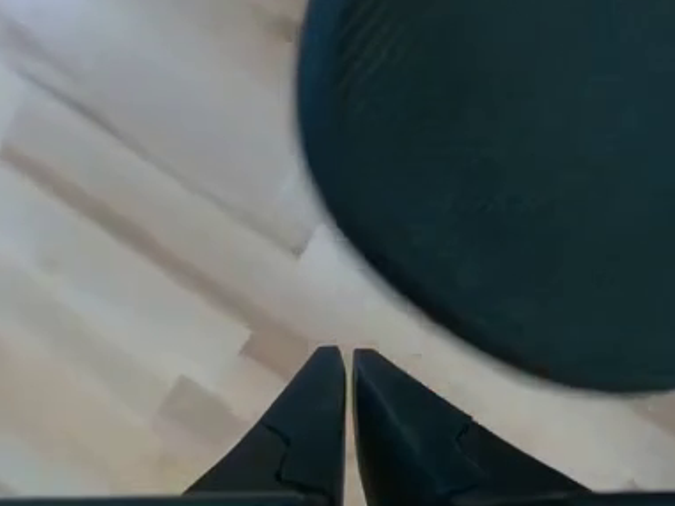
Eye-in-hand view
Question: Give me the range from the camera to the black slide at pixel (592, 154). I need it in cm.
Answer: 24.2 cm, roughly.

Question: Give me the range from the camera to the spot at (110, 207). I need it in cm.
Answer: 28.0 cm, roughly.

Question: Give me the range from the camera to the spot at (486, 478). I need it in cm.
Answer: 6.2 cm, roughly.

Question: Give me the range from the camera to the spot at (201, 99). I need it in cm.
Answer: 26.2 cm, roughly.

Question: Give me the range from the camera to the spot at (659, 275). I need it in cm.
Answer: 24.7 cm, roughly.

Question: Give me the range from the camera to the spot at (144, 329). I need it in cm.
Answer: 29.1 cm, roughly.

